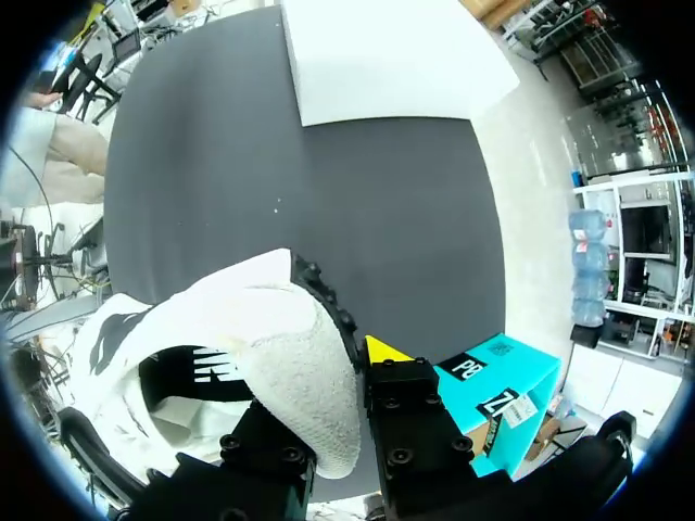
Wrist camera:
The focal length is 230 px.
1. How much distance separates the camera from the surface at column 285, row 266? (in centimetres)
It's 11.7 centimetres away.
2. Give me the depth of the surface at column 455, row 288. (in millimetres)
I'd say 337 millimetres.
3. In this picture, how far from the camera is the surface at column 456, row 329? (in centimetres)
Roughly 34.1 centimetres.
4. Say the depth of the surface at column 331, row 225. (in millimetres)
Approximately 302 millimetres.
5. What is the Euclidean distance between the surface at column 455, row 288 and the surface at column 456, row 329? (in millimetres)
Roughly 72 millimetres.
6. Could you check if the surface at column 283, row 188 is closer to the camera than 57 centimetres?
yes
